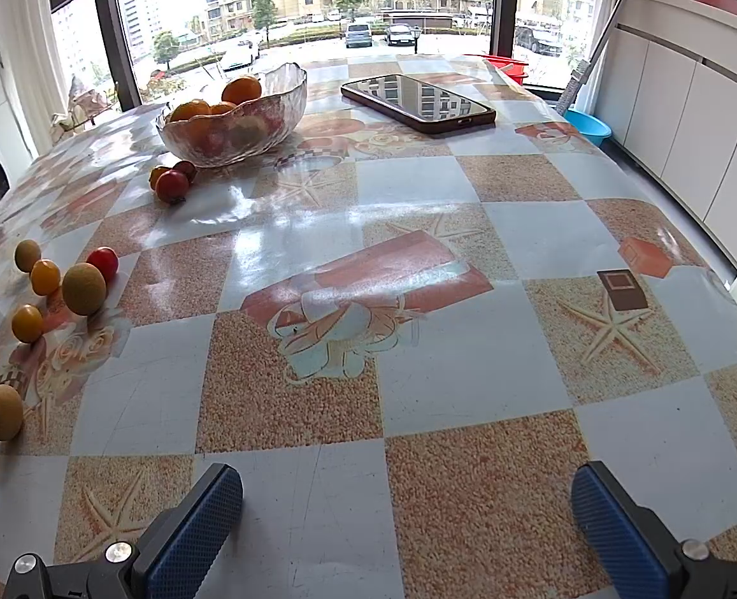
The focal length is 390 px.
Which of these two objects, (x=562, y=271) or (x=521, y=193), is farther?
(x=521, y=193)

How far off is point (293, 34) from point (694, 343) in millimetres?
3515

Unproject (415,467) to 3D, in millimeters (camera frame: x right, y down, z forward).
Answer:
(14, 51, 111)

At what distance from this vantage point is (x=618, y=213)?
19.7 cm

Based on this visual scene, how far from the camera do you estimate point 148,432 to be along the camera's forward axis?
0.126m

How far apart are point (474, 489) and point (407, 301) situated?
0.261 ft

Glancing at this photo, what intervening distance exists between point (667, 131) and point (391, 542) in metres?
1.705

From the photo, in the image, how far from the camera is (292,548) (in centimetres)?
9.6

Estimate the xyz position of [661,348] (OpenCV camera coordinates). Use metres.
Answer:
(0.121, 0.016, 0.130)

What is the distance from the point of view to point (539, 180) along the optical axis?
0.225 metres

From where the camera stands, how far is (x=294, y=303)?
16.3 centimetres

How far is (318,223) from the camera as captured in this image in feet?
0.668

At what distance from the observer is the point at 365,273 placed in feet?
0.567

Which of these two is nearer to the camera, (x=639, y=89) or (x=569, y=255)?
(x=569, y=255)

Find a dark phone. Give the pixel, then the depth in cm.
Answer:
(418,104), 31.3 cm

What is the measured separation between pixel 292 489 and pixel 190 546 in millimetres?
41

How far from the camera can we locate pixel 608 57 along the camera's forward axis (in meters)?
1.313

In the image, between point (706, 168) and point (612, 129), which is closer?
point (706, 168)
